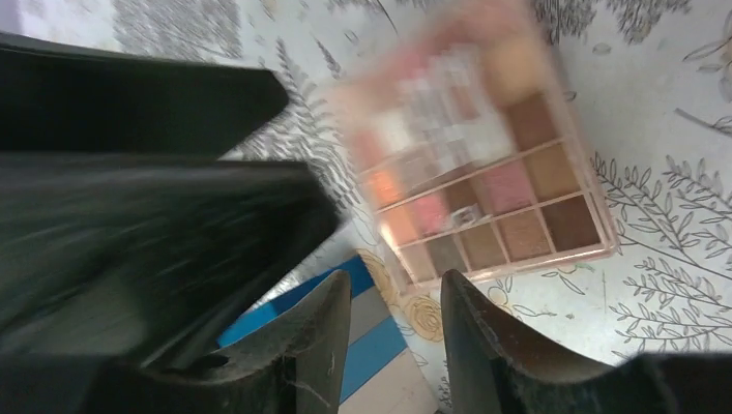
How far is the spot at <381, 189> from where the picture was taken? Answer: I'd estimate 22.5 centimeters.
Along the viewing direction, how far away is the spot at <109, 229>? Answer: Depth: 6.9 centimeters.
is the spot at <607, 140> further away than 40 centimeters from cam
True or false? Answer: false
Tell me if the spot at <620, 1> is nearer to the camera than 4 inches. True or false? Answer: false
